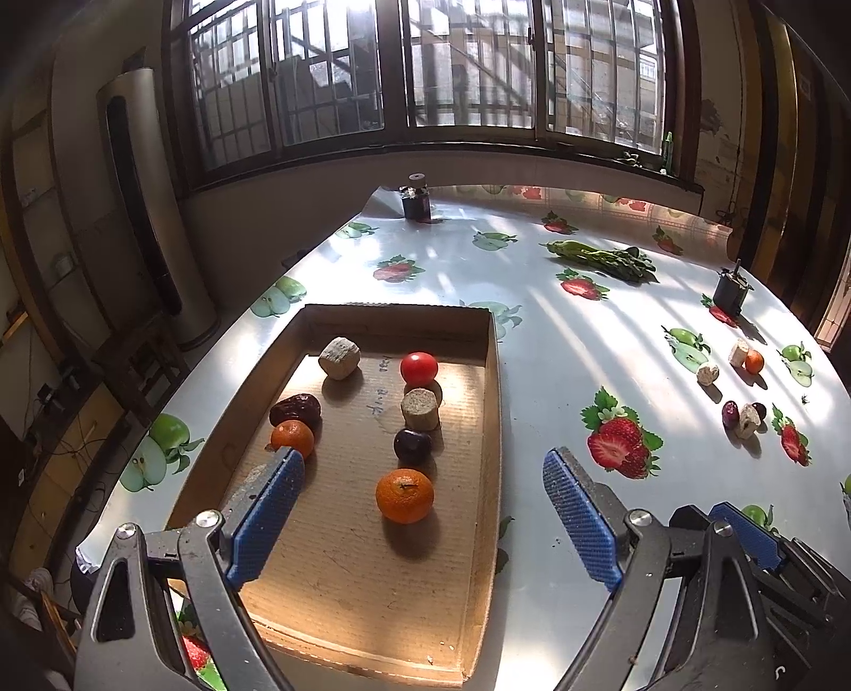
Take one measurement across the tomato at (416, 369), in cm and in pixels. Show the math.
Actual size ≈ 3.2 cm
Opposite edges: (400, 373), (437, 366)
Size in the image = sqrt((437 - 400)^2 + (373 - 366)^2) = 38 px
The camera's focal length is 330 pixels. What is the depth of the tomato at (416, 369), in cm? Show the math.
Depth = focal length * actual size / size in the image = 330 * 3.2 / 38 = 27.8 cm
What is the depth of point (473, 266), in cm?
46.7
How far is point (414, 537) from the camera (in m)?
0.187
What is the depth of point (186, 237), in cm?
142.8
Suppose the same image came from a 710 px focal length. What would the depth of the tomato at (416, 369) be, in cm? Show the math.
Depth = focal length * actual size / size in the image = 710 * 3.2 / 38 = 59.8 cm
